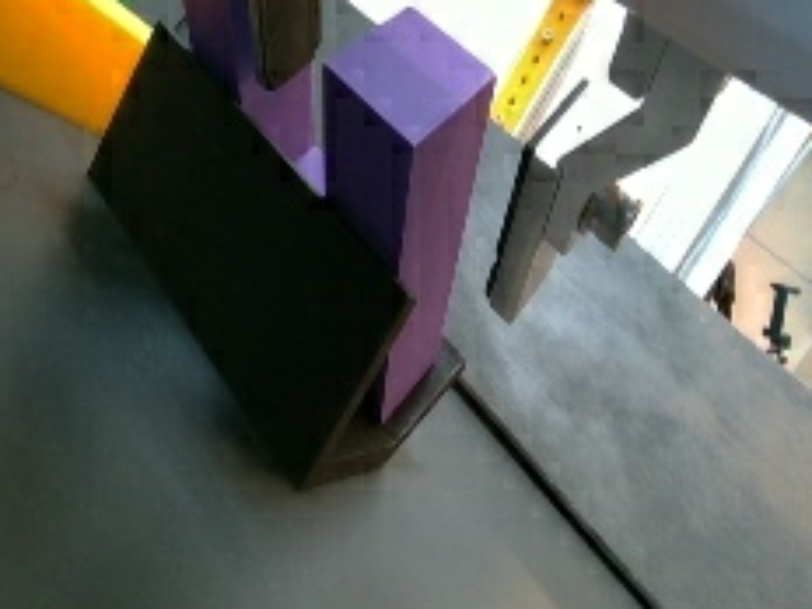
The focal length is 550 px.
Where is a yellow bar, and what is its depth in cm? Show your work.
Position in the image: (537, 68)
Edges: (527, 48), (557, 65)
Apparent span = √((557 - 527)² + (65 - 48)²) = 34 px
Physical span ≈ 3.3 cm
Distance = focal length × physical span / apparent span = 550 × 3.3 / 34 = 53.4 cm
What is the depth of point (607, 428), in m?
0.354
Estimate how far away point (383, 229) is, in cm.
13.8
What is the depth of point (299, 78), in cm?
18.8
